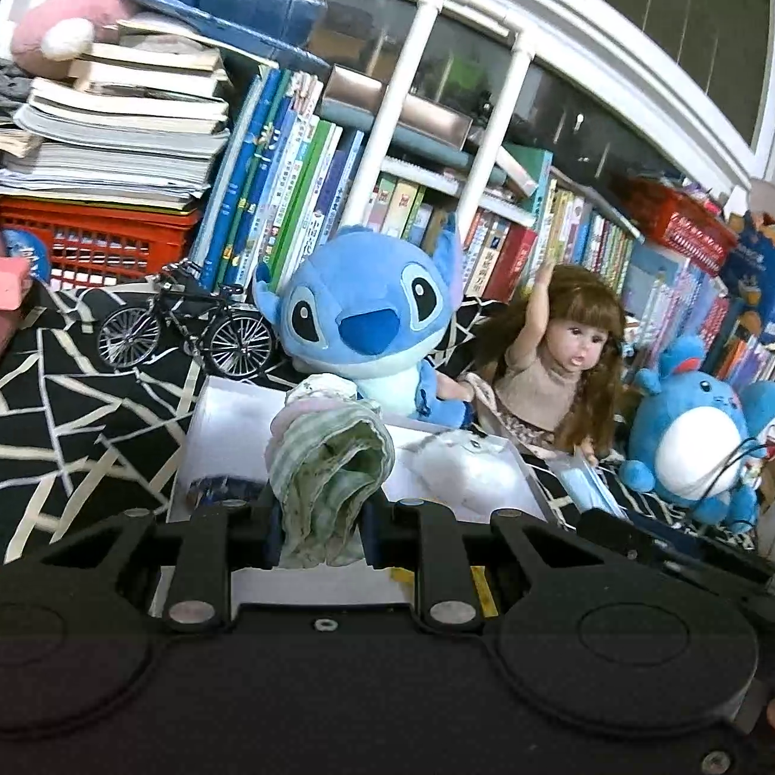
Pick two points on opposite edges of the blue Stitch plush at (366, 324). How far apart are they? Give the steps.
Actual size ≈ 15.4 cm
Opposite edges: (275, 329), (450, 321)
Size in the image = √((450 - 275)² + (329 - 321)²) = 175 px
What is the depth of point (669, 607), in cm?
4.6
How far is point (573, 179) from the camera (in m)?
0.482
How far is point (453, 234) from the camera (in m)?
0.407
